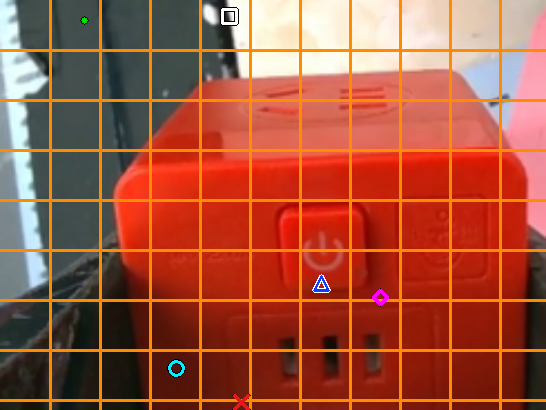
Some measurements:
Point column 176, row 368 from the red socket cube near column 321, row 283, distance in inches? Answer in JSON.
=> {"result_in": 1.0}
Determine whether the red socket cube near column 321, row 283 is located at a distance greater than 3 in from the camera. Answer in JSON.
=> {"result": true}
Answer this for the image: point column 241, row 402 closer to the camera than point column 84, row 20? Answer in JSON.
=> {"result": true}
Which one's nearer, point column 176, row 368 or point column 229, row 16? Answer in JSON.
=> {"result": "point column 176, row 368"}
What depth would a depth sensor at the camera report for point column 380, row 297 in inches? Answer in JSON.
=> {"result_in": 4.4}
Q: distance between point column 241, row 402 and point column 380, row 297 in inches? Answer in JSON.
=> {"result_in": 1.0}
